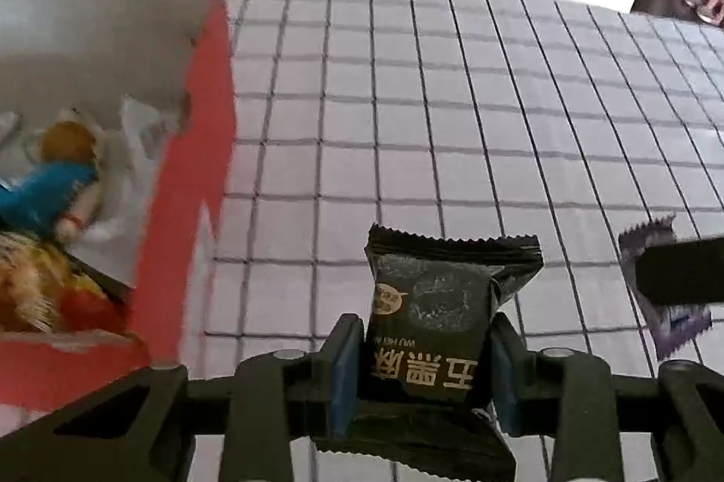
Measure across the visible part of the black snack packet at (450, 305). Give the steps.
True size ≈ 3.9 cm
Opposite edges: (444, 401), (455, 240)
Size in the image = √((455 - 444)² + (401 - 240)²) = 161 px
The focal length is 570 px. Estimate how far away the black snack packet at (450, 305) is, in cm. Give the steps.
Depth = focal length · true size / size in the image = 570 · 3.9 / 161 = 13.8 cm
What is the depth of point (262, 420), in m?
0.075
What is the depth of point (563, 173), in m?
0.389
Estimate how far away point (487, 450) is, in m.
0.121
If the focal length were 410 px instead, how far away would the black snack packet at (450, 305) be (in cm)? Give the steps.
Depth = focal length · true size / size in the image = 410 · 3.9 / 161 = 9.9 cm
